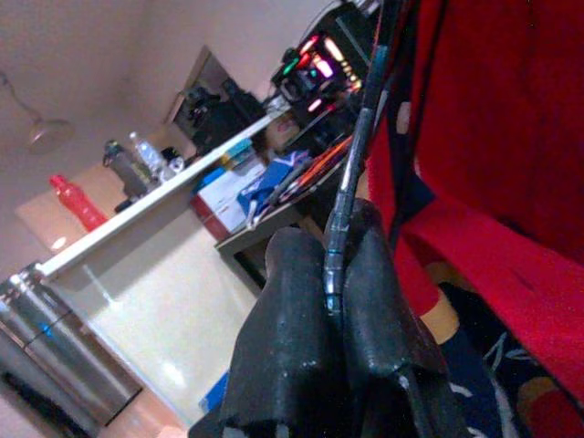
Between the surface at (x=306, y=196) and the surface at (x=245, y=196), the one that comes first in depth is the surface at (x=306, y=196).
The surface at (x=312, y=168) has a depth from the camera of 45in.
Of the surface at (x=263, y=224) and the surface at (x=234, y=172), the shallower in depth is the surface at (x=263, y=224).
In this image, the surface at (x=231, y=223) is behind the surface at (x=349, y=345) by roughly 54in.
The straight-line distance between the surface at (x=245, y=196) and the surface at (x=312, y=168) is 11in.
